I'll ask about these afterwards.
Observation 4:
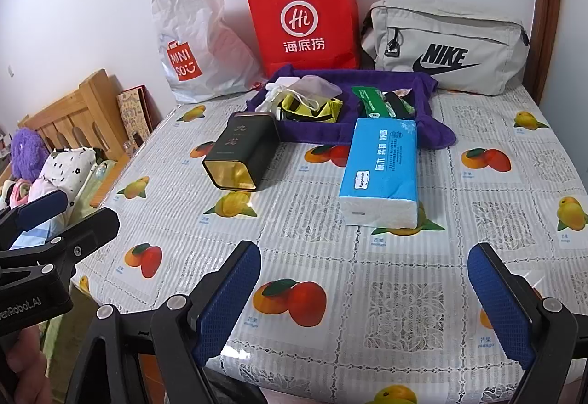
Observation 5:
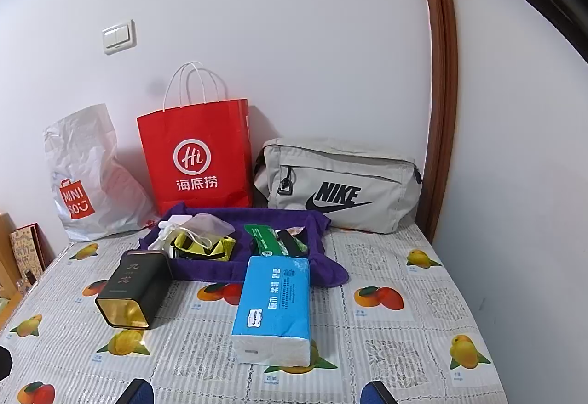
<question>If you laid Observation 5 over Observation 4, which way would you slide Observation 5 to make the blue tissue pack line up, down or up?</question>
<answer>Up</answer>
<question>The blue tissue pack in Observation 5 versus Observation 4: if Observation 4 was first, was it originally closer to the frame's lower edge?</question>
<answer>No</answer>
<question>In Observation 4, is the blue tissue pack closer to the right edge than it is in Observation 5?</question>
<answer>Yes</answer>
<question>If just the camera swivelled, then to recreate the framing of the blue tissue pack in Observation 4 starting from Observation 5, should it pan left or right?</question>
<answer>Left</answer>
